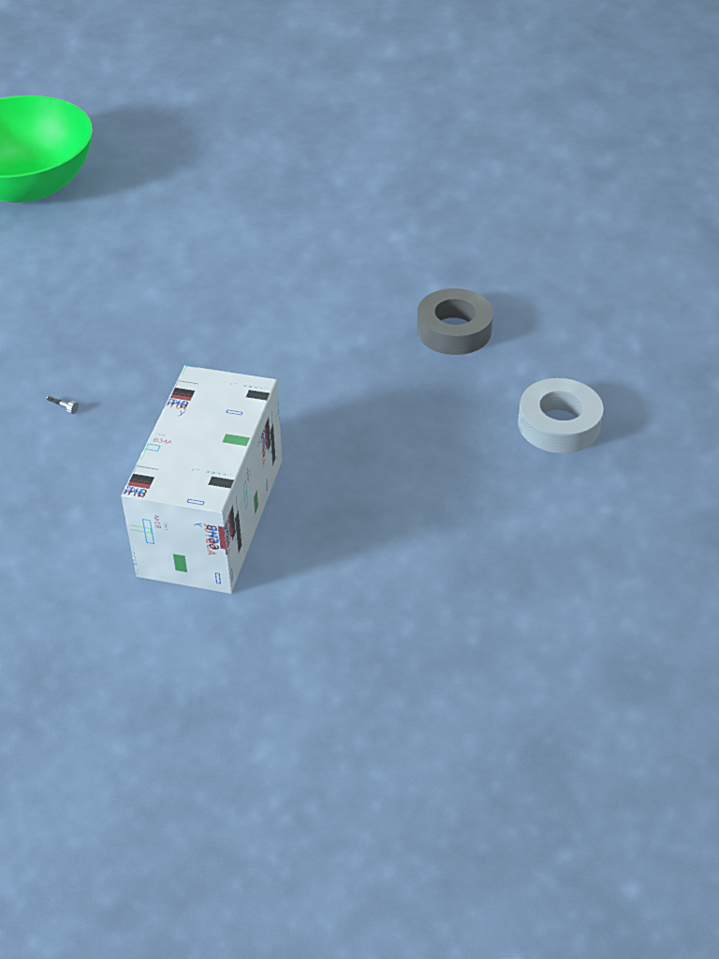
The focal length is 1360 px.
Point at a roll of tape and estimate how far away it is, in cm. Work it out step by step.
Position in the image: (556, 430)
Opposite edges: (519, 415), (601, 415)
Apparent size = 601 − 519 = 82 px
True size ≈ 5.9 cm
Depth = focal length × true size ÷ apparent size = 1360 × 5.9 ÷ 82 = 97.9 cm
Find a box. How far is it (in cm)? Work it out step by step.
Position in the image: (204, 479)
Opposite edges: (162, 581), (241, 374)
Apparent size = √((241 − 162)² + (581 − 374)²) = 222 px
True size ≈ 14.8 cm
Depth = focal length × true size ÷ apparent size = 1360 × 14.8 ÷ 222 = 90.7 cm
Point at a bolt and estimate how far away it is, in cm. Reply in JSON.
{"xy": [69, 405], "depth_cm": 99.8}
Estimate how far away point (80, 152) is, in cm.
116.4
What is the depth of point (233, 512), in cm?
85.5
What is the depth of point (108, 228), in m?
1.168
